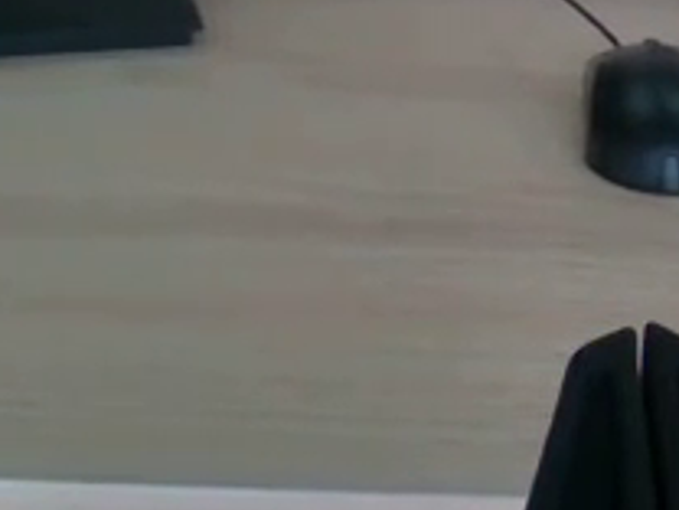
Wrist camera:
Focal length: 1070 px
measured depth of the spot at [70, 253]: 0.319 m
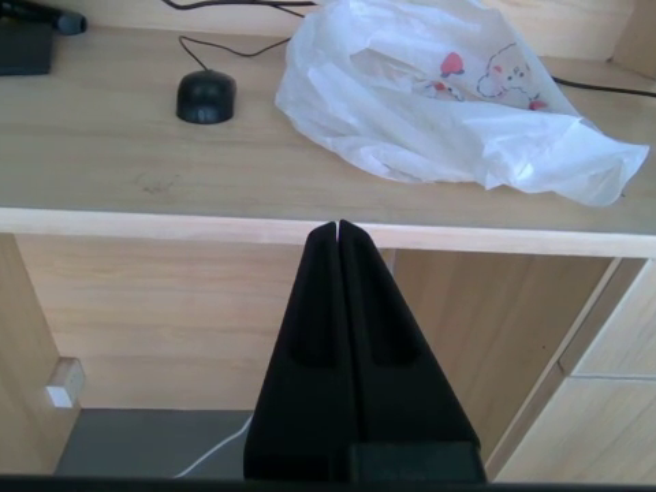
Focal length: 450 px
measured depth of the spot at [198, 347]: 1.007 m
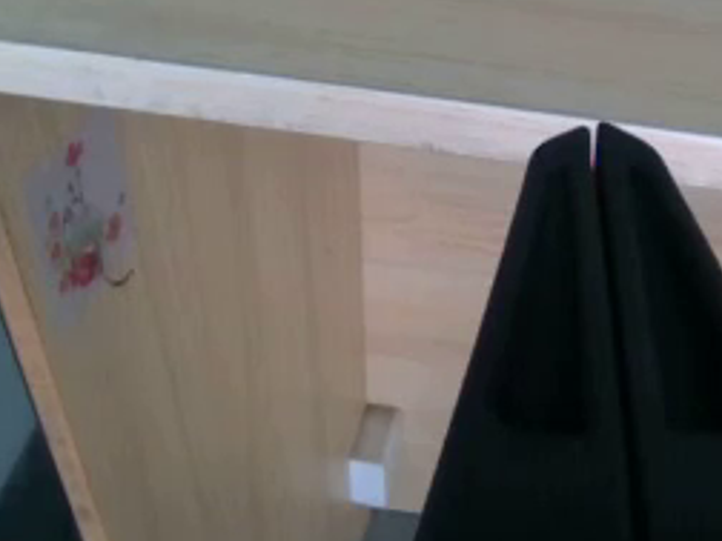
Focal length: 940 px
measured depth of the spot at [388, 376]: 1.044 m
